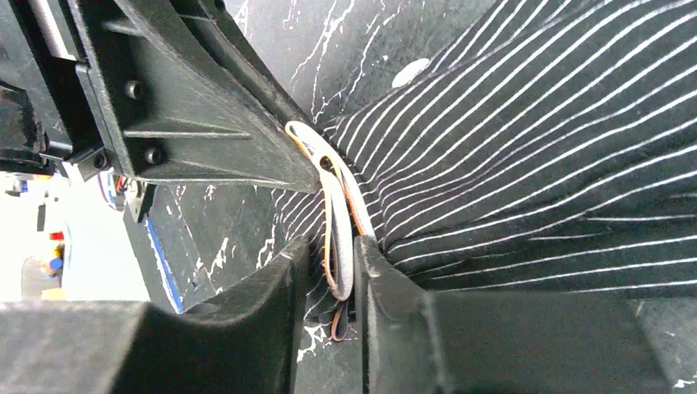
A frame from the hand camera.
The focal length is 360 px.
What's the depth of point x=579, y=104 in this frame? Report lengths in centimetres.

9.3cm

How much distance separates the camera from point x=76, y=147? Report lengths in centimetres.

13.9cm

Report the depth value at point x=459, y=280. Report lengths in centimetres.

11.6cm

what depth is point x=446, y=140 at
Report lengths in centimetres.

12.2cm

What is the distance between the camera and point x=401, y=41? Report lengths in centimetres.

14.7cm

Verify: point x=194, y=26 has smaller depth from the camera than point x=270, y=209.

Yes

